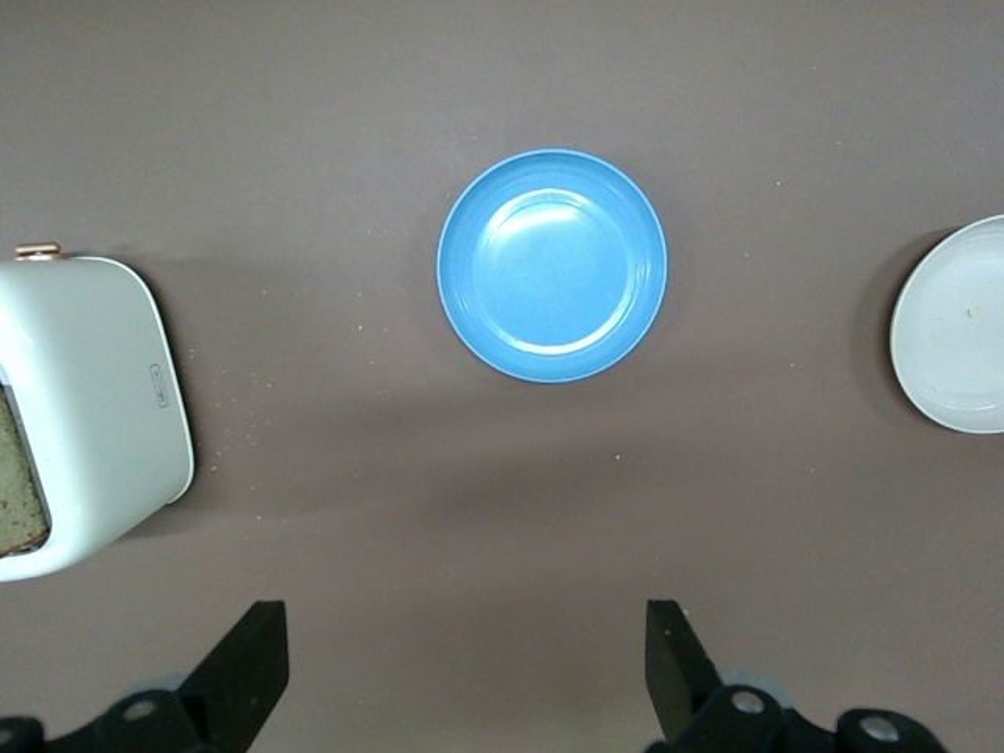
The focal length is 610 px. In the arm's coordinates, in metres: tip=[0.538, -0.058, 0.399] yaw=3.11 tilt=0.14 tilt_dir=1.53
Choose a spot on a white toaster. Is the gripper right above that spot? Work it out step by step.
White toaster: pixel (88, 380)
Where the gripper would land: (495, 354)
Error right in the picture ≈ -0.290 m
Error up in the picture ≈ 0.006 m (measured in the arm's xy plane; from this camera angle, the point appears below the landing spot)
Picture right, in the arm's axes = (cos(yaw), sin(yaw)) = (cos(3.11), sin(3.11)) = (-1.000, 0.032)
Picture up, in the arm's axes = (-sin(yaw), cos(yaw)) = (-0.032, -1.000)
Move = error right × picture right + error up × picture up = -0.290 × (-1.000, 0.032) + 0.006 × (-0.032, -1.000) = (0.290, -0.015) m
Goal = tip + move = (0.538, -0.058) + (0.290, -0.015) = (0.828, -0.073) m
Length of the move = √(0.290² + (-0.015)²) = 0.290 m
Lined up (within 0.02 m)? 0.290 ≥ 0.02, so no
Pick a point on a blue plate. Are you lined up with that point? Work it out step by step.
Blue plate: pixel (552, 270)
Where the gripper would land: (495, 354)
Error right in the picture ≈ 0.051 m
Error up in the picture ≈ 0.072 m
Picture right, in the arm's axes = (cos(yaw), sin(yaw)) = (cos(3.11), sin(3.11)) = (-1.000, 0.032)
Picture up, in the arm's axes = (-sin(yaw), cos(yaw)) = (-0.032, -1.000)
Move = error right × picture right + error up × picture up = 0.051 × (-1.000, 0.032) + 0.072 × (-0.032, -1.000) = (-0.053, -0.070) m
Goal = tip + move = (0.538, -0.058) + (-0.053, -0.070) = (0.485, -0.128) m
Length of the move = √((-0.053)² + (-0.070)²) = 0.088 m
Lined up (within 0.02 m)? 0.088 ≥ 0.02, so no
